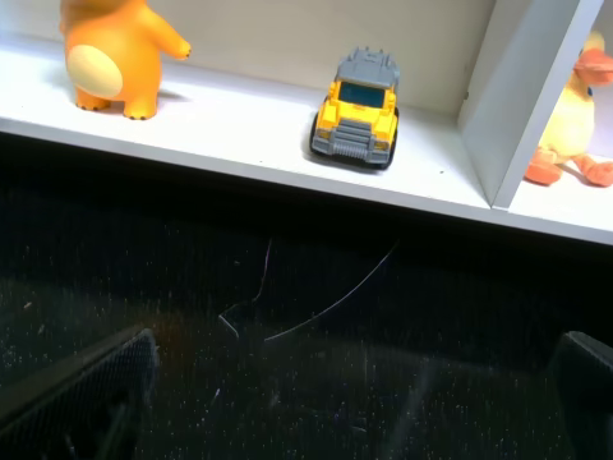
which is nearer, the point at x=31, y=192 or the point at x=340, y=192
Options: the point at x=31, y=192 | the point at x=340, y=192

the point at x=340, y=192

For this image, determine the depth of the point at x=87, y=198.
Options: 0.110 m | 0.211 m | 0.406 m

0.406 m

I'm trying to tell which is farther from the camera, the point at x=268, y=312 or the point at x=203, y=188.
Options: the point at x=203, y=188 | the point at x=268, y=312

the point at x=203, y=188

